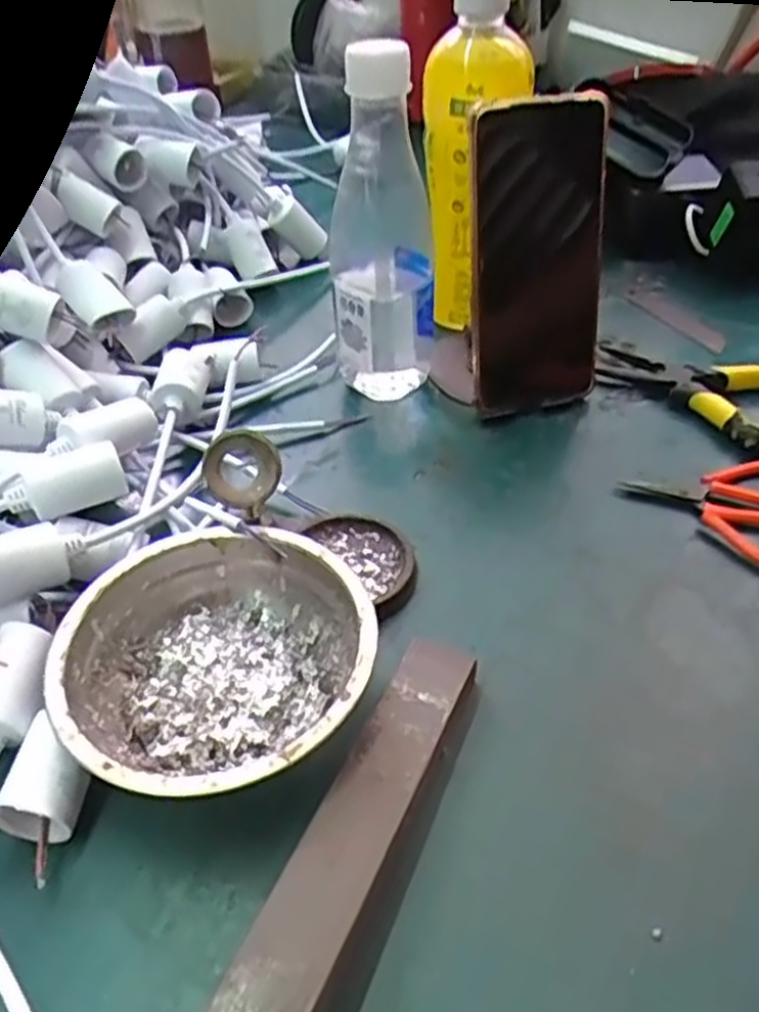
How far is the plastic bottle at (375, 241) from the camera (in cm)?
45.7
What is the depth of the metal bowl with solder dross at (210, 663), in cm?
32.7
